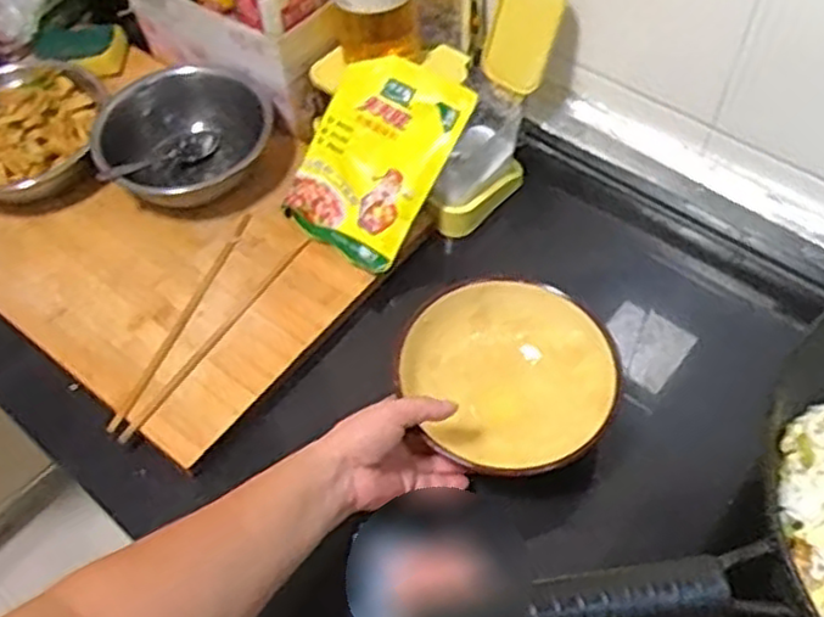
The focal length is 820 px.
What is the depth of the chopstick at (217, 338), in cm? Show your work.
Endpoints: (308, 240), (120, 443)
True size ≈ 25.4 cm
Size in pixels = √((308 − 120)² + (443 − 240)²) = 277 px
Distance from the camera = focal length × true size / size in pixels = 820 × 25.4 / 277 = 75.2 cm
